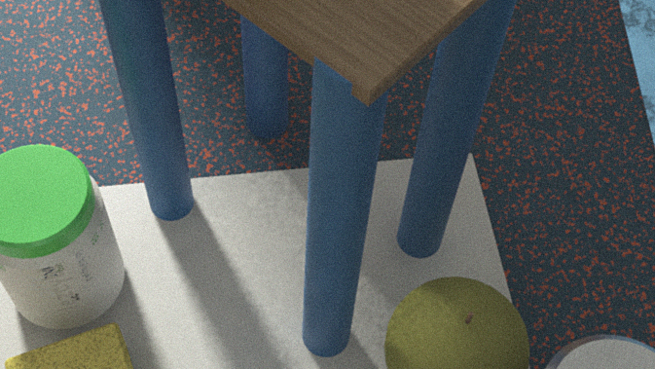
Input: camera to the jar near column 47, row 236 distance pls
Use a full sentence.
Output: The z-distance from the camera to the jar near column 47, row 236 is 17.2 inches.
Input: Is it the surface at column 299, row 179 or the surface at column 320, row 264 that's closer to the camera? Use a full sentence.
Output: Weighing the surface at column 299, row 179 against the surface at column 320, row 264 for camera distance, the nearer is the surface at column 320, row 264.
Input: Please identify which of the surface at column 370, row 185 and the surface at column 428, row 63 is nearest the camera. Use a full sentence.
Output: Of the surface at column 370, row 185 and the surface at column 428, row 63, the camera is closer to the surface at column 370, row 185.
Input: Need to know the nearer one: the surface at column 366, row 280 or the surface at column 162, row 89. Use a full sentence.
Output: Between the surface at column 366, row 280 and the surface at column 162, row 89, the one closer to the camera is the surface at column 162, row 89.
Input: More than 50 inches between the camera and the surface at column 186, row 181?
Output: No.
